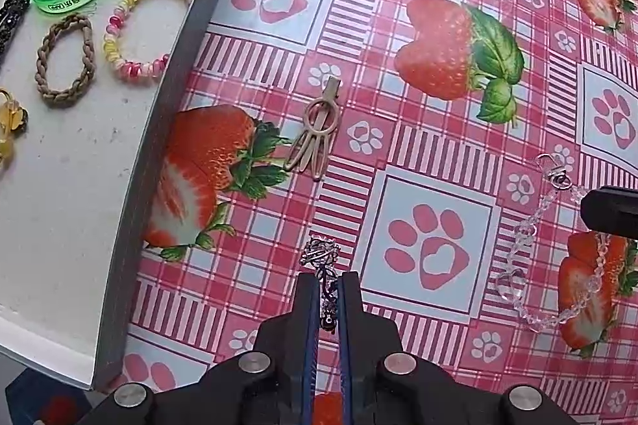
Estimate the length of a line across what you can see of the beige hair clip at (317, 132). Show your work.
Physical size ≈ 5.5 cm
Endpoints: (303, 172), (337, 77)
Size in pixels = sqrt((337 - 303)^2 + (172 - 77)^2) = 101 px
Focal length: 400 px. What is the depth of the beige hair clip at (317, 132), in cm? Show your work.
Depth = focal length * physical size / size in pixels = 400 * 5.5 / 101 = 21.8 cm
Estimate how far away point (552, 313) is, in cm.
20.9
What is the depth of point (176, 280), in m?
0.197
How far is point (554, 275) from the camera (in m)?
0.214
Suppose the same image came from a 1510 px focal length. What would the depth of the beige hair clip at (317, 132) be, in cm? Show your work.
Depth = focal length * physical size / size in pixels = 1510 * 5.5 / 101 = 82.2 cm
